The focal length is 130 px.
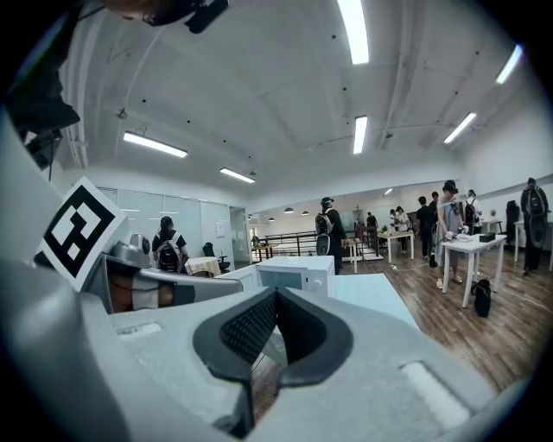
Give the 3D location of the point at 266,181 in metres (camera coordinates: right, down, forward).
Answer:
(-0.475, -1.622, 5.051)

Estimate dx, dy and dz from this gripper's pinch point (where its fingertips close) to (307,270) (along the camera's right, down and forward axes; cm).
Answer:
(14.2, 17.4, 48.3)

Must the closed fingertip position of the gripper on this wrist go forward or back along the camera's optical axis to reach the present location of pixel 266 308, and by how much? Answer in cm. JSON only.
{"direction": "back", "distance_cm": 2.2}

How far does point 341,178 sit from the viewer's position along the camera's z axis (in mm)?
3928

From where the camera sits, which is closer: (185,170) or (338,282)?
(338,282)

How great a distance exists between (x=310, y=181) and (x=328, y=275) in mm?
4244

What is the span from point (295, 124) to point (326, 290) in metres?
3.442

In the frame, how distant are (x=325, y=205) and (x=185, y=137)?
3.647m

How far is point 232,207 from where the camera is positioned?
4.781 metres

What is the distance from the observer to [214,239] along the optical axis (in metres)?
3.760

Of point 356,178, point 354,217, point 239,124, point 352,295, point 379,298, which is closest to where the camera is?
point 379,298

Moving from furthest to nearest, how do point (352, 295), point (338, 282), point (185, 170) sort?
point (185, 170), point (338, 282), point (352, 295)

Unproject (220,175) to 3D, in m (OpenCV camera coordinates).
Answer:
(-2.039, -1.658, 4.263)

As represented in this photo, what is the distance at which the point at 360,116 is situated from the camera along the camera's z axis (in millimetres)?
1538

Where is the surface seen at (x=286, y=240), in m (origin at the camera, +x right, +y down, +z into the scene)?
(0.302, 0.687, 4.963)

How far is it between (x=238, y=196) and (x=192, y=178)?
1964 mm

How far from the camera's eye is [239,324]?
2.39 inches

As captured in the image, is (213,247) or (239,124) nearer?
(239,124)

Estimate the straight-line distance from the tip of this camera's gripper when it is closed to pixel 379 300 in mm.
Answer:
813

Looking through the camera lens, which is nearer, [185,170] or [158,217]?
[158,217]

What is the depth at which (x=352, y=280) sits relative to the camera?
923mm

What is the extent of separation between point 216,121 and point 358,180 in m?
4.258

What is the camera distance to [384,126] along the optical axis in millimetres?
2354

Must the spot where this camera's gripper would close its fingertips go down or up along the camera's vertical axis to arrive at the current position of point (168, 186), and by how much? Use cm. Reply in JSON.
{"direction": "up", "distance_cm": 96.9}

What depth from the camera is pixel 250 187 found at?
537.1cm

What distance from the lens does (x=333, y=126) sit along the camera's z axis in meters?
2.698

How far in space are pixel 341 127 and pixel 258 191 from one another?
3.662 metres
